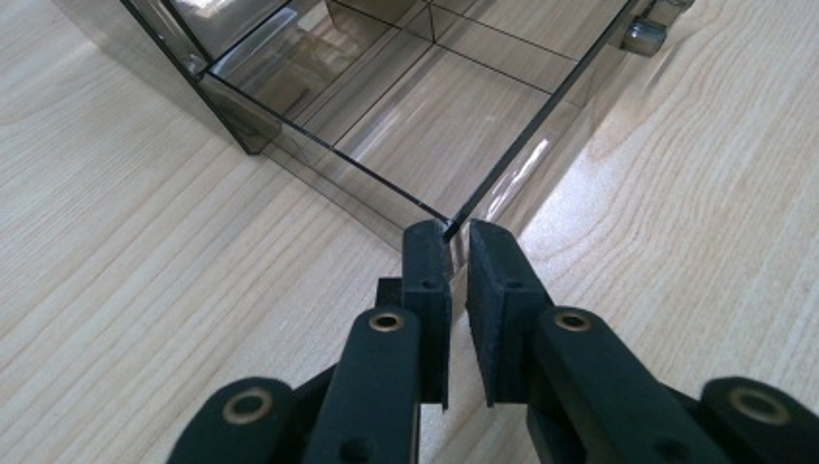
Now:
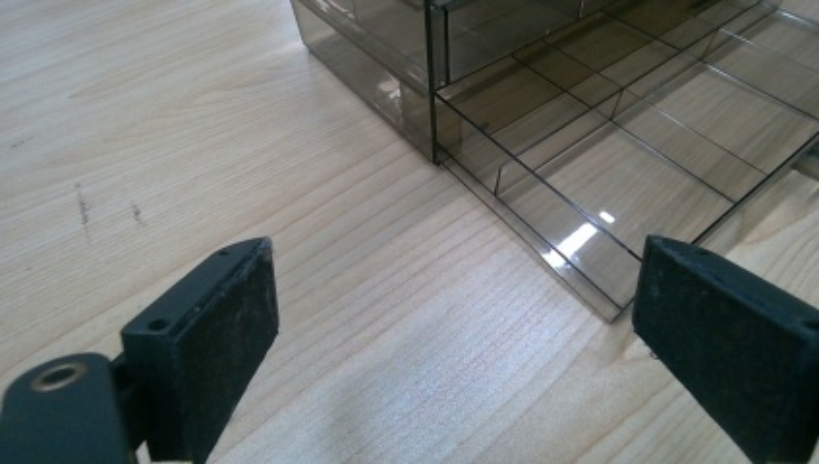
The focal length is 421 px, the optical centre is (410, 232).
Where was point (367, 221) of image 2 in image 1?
[187, 243]
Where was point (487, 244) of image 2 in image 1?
[320, 236]
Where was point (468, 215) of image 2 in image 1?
[297, 206]
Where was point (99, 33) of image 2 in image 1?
out of view
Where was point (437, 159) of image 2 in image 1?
[251, 150]
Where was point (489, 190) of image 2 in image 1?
[315, 171]
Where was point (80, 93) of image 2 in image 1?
out of view
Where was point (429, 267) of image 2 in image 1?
[259, 281]
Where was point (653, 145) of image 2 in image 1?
[493, 67]
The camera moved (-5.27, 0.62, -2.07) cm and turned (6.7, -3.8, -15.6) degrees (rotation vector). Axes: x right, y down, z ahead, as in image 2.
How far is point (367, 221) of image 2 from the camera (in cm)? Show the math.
Same point in image 1: (187, 243)
Lens distortion: small
With the camera's turn undone = (187, 243) rotated by (-6.7, 3.8, 15.6) degrees = (219, 236)
Parallax in x = 219 - 367 = -148 px
Pixels from centre = 219 - 410 = -191 px
Depth = (focal length × move right - pixels from centre × move ahead) / parallax = (421 × (-5.27) - (-191) × (-2.07)) / (-148) = (-2218.67 - 395.37) / (-148) = -2614.04 / (-148) = 17.7 cm
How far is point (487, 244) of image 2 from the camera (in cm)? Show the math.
Same point in image 1: (320, 236)
Lens distortion: small
With the camera's turn undone = (320, 236) rotated by (-6.7, 3.8, 15.6) degrees = (344, 264)
Parallax in x = 344 - 487 = -143 px
Pixels from centre = 344 - 410 = -66 px
Depth = (focal length × move right - pixels from centre × move ahead) / parallax = (421 × (-5.27) - (-66) × (-2.07)) / (-143) = (-2218.67 - 136.62) / (-143) = -2355.29 / (-143) = 16.5 cm
